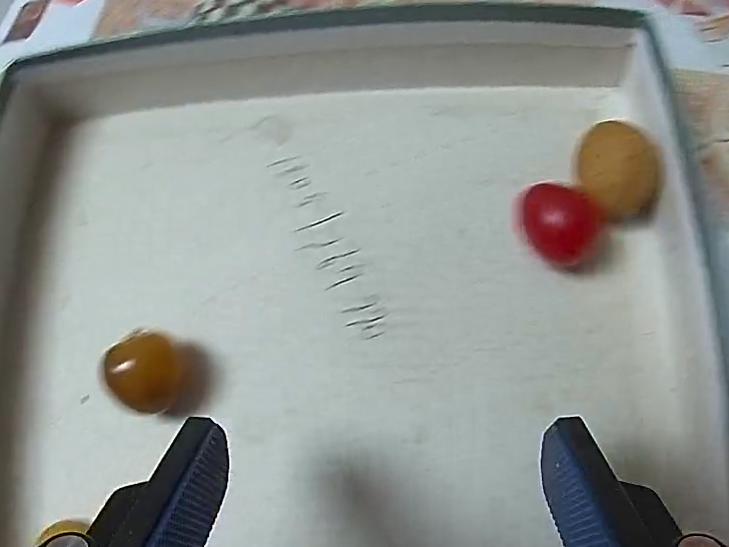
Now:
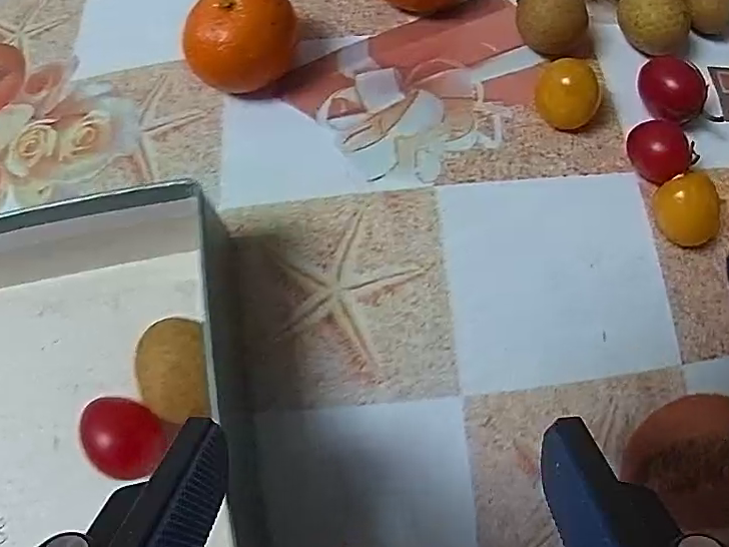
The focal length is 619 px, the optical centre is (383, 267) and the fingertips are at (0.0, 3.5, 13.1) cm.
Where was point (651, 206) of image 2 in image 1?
out of view
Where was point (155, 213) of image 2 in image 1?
[588, 37]
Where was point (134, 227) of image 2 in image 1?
[558, 47]
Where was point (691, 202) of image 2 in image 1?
out of view
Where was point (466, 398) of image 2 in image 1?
out of view
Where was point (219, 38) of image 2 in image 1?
out of view
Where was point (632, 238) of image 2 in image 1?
out of view
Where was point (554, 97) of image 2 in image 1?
out of view
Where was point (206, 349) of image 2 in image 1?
[667, 147]
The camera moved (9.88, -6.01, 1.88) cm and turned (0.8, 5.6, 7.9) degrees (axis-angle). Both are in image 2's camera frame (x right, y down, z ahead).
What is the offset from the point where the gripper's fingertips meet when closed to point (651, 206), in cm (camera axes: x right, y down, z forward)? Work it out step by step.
Match in image 1: out of view, so can't triangulate
Depth ≈ 18.2 cm
Right of the camera ≈ 8.5 cm
Down from the camera ≈ -1.9 cm
Offset = (right, down, depth) - fingertips = (8.5, -1.9, 18.2) - (0.0, 3.5, 13.1) = (8.5, -5.4, 5.1) cm
Is that point where the fingertips would close? no
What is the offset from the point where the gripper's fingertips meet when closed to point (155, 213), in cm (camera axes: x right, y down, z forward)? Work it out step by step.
Match in image 1: (588, 37)
Lens distortion: too large to triangulate
Depth ≈ 15.8 cm
Right of the camera ≈ -6.1 cm
Down from the camera ≈ -1.4 cm
Offset = (right, down, depth) - fingertips = (-6.1, -1.4, 15.8) - (0.0, 3.5, 13.1) = (-6.1, -4.9, 2.7) cm
Is that point where the fingertips would close? no
